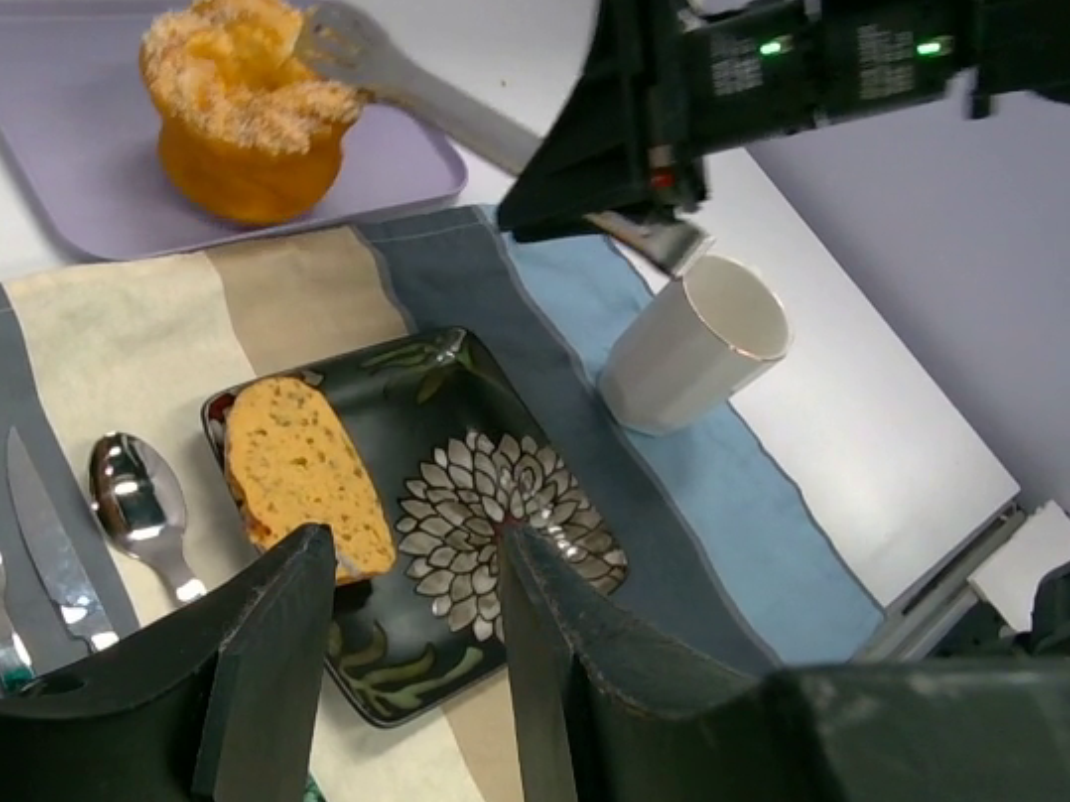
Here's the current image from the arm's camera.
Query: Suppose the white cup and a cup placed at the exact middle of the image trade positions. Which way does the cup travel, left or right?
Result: Right
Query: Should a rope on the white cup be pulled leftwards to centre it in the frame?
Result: Yes
